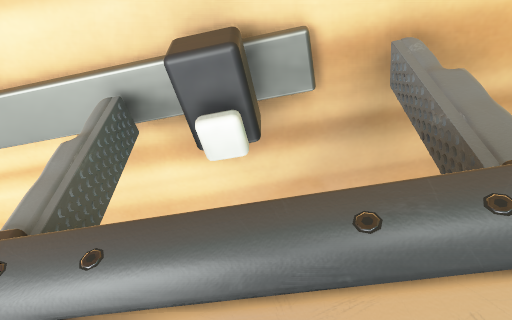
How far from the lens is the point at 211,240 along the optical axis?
64 mm

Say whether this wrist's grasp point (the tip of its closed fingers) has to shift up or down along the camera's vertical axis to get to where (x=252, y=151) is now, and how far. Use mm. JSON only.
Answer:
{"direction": "down", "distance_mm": 25}

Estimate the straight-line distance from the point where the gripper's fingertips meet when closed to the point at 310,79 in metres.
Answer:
0.025

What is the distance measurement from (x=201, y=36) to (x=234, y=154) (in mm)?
46

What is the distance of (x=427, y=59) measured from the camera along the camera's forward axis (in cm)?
11.9

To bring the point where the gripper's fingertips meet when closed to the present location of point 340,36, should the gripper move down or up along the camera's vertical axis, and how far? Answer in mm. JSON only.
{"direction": "up", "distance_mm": 21}

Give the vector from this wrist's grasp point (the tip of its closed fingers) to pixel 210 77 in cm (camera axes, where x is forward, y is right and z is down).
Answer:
(-2.1, -1.6, -0.1)

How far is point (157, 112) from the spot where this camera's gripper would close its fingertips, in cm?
4.6

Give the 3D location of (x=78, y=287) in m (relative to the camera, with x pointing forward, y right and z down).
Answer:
(0.062, -0.031, 0.022)

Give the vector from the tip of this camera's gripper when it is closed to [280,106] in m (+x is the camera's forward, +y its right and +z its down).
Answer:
(0.017, 0.012, 0.004)

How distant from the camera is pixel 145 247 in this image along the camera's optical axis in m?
0.066

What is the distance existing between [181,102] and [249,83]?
0.089ft

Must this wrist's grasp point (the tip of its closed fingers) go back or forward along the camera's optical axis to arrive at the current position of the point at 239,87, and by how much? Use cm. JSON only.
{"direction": "back", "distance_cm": 1.8}

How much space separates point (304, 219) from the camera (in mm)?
63

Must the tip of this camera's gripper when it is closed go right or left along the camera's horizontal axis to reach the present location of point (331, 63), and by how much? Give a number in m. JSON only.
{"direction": "right", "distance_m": 0.033}

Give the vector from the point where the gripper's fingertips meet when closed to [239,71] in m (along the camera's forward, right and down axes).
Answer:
(-0.022, -0.005, -0.003)

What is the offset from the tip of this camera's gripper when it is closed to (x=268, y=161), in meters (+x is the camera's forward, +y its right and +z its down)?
(0.039, 0.008, 0.030)

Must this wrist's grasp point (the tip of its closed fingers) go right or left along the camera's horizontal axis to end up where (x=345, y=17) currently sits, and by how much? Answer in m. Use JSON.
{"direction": "right", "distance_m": 0.036}

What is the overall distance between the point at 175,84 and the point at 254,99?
0.107 feet

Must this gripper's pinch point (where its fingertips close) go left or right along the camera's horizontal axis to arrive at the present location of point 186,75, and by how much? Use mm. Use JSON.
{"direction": "left", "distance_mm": 24}
